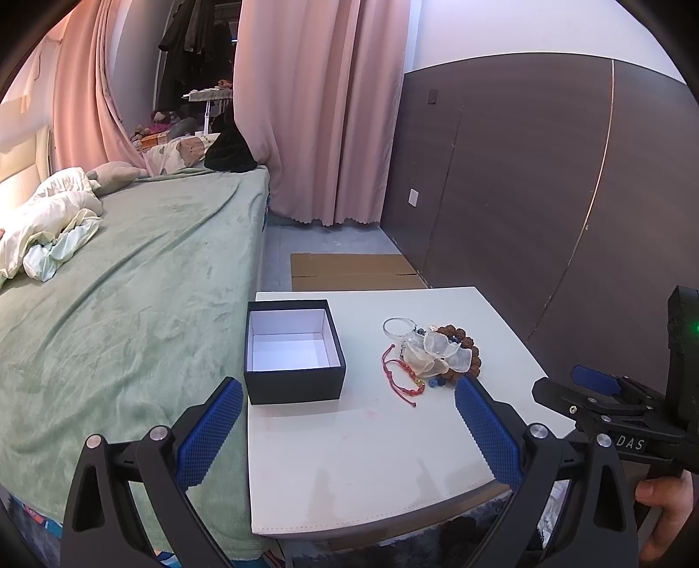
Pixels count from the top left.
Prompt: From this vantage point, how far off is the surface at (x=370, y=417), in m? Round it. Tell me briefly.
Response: The surface at (x=370, y=417) sits about 0.28 m away.

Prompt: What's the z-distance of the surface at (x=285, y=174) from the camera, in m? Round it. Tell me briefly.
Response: Maybe 1.54 m.

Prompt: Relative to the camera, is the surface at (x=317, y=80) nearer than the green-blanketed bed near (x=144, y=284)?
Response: Nope

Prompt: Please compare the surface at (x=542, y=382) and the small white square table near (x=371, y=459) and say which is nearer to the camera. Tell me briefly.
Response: The surface at (x=542, y=382) is the nearer one.

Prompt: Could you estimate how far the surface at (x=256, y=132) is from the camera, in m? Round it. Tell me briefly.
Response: Maybe 1.22 m.

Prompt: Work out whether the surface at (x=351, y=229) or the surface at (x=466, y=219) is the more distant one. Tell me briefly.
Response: the surface at (x=351, y=229)

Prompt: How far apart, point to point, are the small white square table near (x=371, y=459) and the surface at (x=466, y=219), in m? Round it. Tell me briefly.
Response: Approximately 1.03 m.

